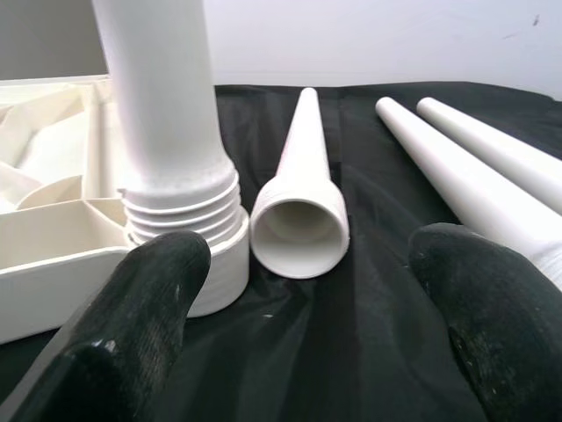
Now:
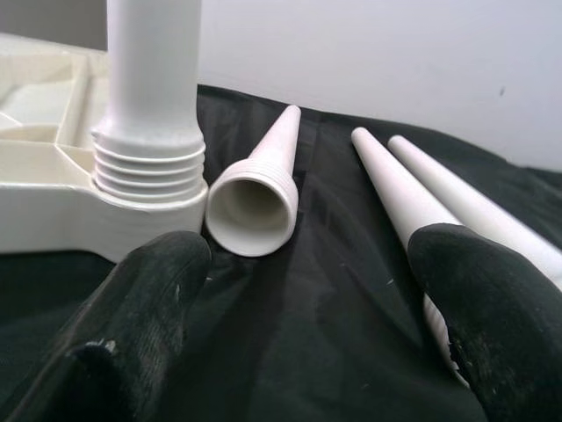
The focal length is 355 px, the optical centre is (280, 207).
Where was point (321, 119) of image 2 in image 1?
[339, 95]
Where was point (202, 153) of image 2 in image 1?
[236, 184]
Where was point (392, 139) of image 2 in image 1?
[420, 103]
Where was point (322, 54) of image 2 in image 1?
[328, 26]
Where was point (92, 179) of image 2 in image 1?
[128, 235]
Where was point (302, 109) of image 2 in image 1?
[318, 90]
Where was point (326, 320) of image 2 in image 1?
[405, 339]
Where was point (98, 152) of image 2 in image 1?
[130, 209]
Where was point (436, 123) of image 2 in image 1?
[465, 73]
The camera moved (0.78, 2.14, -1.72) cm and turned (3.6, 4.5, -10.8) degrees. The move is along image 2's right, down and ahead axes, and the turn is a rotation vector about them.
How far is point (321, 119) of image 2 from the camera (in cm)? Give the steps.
Same point in image 1: (339, 95)
Lens distortion: small
Without the rotation = (339, 95) rotated by (-3.6, -4.5, 10.8) degrees = (327, 130)
Disparity in y = 130 - 119 = 11 px
Pixels from centre = 130 - 207 = -77 px
Depth = (focal length · move down - pixels from centre · move ahead) / disparity = (355 · 2.14 - (-77) · (-1.72)) / 11 = (759.7 - 132.44) / 11 = 627.26 / 11 = 57.0 cm
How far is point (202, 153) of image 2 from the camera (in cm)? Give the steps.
Same point in image 1: (236, 184)
Lens distortion: small
Without the rotation = (236, 184) rotated by (-3.6, -4.5, 10.8) degrees = (211, 196)
Disparity in y = 196 - 153 = 43 px
Pixels from centre = 196 - 207 = -11 px
Depth = (focal length · move down - pixels from centre · move ahead) / disparity = (355 · 2.14 - (-11) · (-1.72)) / 43 = (759.7 - 18.92) / 43 = 740.78 / 43 = 17.2 cm
